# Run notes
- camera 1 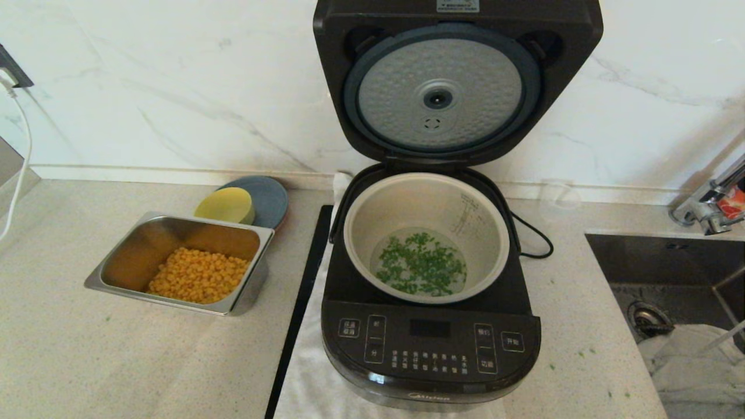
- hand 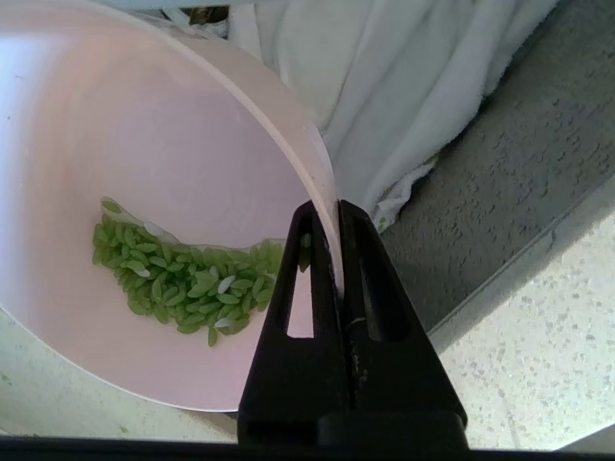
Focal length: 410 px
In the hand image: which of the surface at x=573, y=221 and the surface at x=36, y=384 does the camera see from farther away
surface at x=36, y=384
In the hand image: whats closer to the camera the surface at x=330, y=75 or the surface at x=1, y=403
surface at x=330, y=75
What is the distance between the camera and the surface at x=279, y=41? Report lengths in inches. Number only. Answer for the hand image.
13.9
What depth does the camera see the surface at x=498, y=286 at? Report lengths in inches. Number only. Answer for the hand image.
8.1
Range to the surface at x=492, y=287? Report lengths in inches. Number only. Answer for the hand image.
8.2
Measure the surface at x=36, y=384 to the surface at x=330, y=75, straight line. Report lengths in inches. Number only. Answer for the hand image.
15.5
